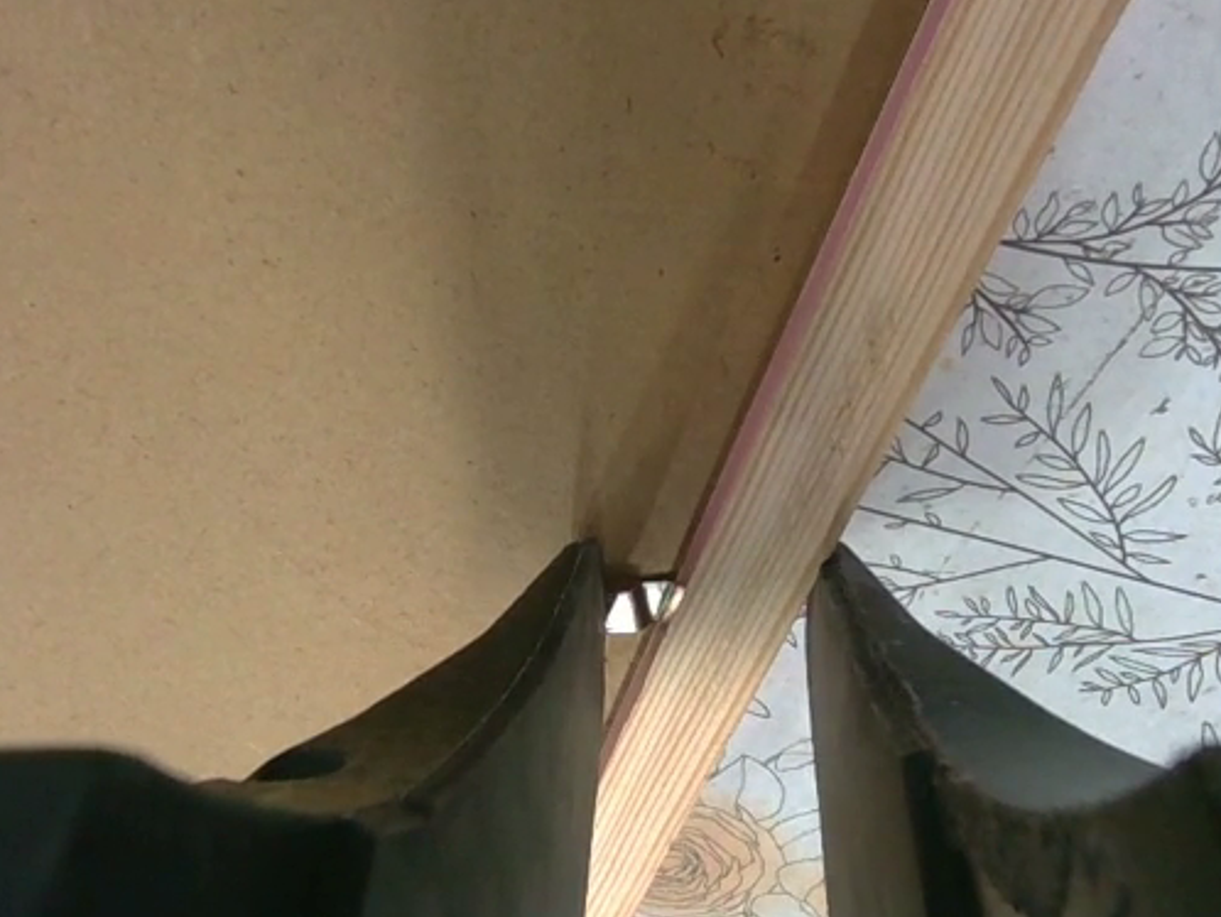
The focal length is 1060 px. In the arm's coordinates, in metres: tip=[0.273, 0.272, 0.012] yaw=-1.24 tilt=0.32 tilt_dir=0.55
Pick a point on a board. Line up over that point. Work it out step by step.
Board: pixel (155, 202)
Where the gripper would land: (707, 564)
Offset right in the picture ≈ -0.068 m
Offset up in the picture ≈ 0.051 m
Picture right, in the arm's axes = (cos(yaw), sin(yaw)) = (cos(-1.24), sin(-1.24)) = (0.325, -0.946)
Picture up, in the arm's axes = (-sin(yaw), cos(yaw)) = (0.946, 0.325)
Move = offset right × picture right + offset up × picture up = -0.068 × (0.325, -0.946) + 0.051 × (0.946, 0.325) = (0.026, 0.081) m
New position = tip + move = (0.273, 0.272) + (0.026, 0.081) = (0.299, 0.353) m
Length of the move = √(0.026² + 0.081²) = 0.085 m
Lined up before moving (within 0.02 m)? 0.085 ≥ 0.02, so no
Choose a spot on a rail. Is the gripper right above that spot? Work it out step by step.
Rail: pixel (940, 177)
Where the gripper would land: (707, 564)
Offset right in the picture ≈ 0.026 m
Offset up in the picture ≈ 0.058 m
Picture right, in the arm's axes = (cos(yaw), sin(yaw)) = (cos(-1.24), sin(-1.24)) = (0.325, -0.946)
Picture up, in the arm's axes = (-sin(yaw), cos(yaw)) = (0.946, 0.325)
Move = offset right × picture right + offset up × picture up = 0.026 × (0.325, -0.946) + 0.058 × (0.946, 0.325) = (0.063, -0.006) m
New position = tip + move = (0.273, 0.272) + (0.063, -0.006) = (0.336, 0.266) m
Length of the move = √(0.063² + (-0.006)²) = 0.063 m
Lined up (within 0.02 m)? 0.063 ≥ 0.02, so no
